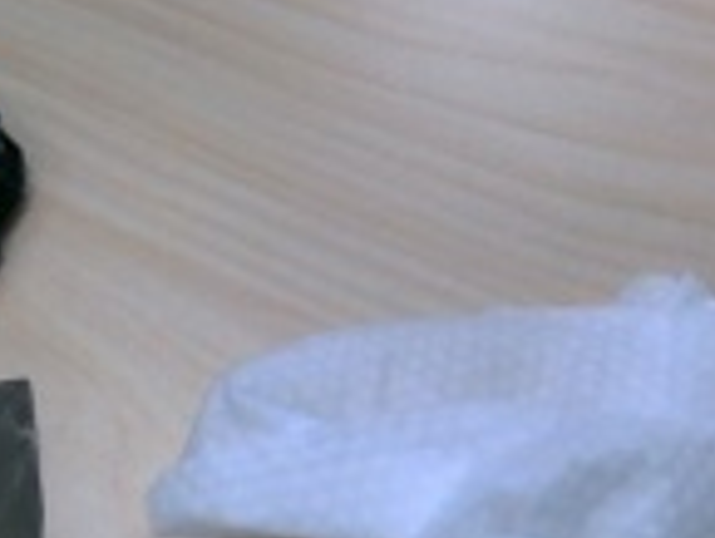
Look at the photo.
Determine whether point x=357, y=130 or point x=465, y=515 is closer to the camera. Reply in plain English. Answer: Point x=465, y=515.
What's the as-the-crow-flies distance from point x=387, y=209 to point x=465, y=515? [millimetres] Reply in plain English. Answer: Around 94 millimetres.
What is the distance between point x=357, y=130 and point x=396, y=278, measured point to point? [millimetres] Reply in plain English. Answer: roughly 44 millimetres
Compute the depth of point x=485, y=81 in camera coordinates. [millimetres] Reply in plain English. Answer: It's about 240 millimetres away.
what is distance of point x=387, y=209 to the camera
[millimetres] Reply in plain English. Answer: I'd estimate 219 millimetres.
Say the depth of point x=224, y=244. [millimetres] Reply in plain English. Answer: 219 millimetres from the camera.
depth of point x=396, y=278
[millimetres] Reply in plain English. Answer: It's 206 millimetres away.
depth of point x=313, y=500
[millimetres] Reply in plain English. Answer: Close to 155 millimetres.
